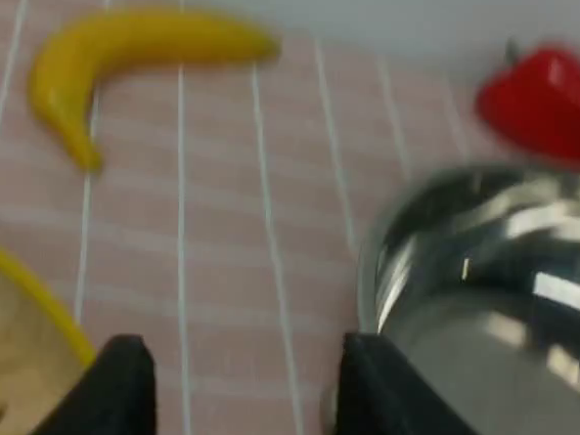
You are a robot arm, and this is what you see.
> the depth at point (172, 338)? Use inches. Answer in JSON.
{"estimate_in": 15.2}
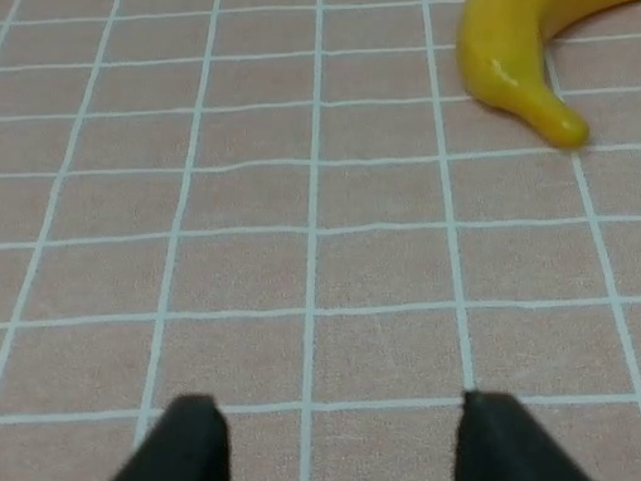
> the depth at point (515, 363)? Use inches. Answer in JSON.
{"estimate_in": 12.9}
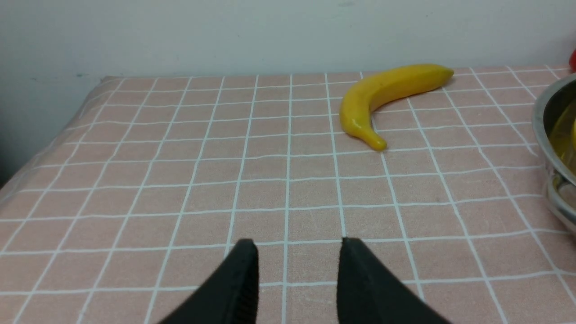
> the depth at point (21, 51)? Use inches. Answer in JSON.
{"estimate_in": 21.9}
